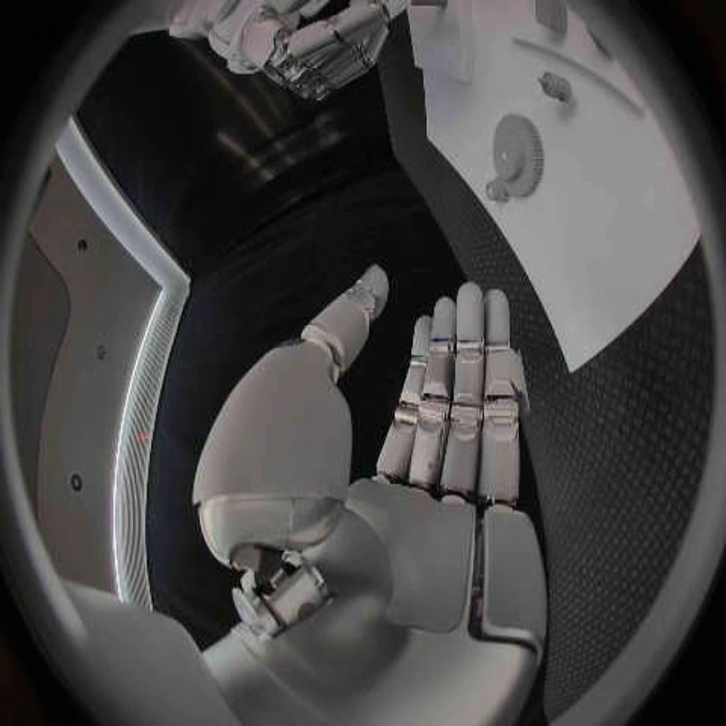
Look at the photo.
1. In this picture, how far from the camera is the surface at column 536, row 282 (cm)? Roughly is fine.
15 cm
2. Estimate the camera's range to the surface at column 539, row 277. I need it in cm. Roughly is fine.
15 cm
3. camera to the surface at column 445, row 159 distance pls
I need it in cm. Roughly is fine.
26 cm
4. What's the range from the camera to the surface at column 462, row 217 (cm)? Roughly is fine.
28 cm
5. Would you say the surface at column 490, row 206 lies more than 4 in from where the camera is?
yes
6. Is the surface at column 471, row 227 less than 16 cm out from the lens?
no
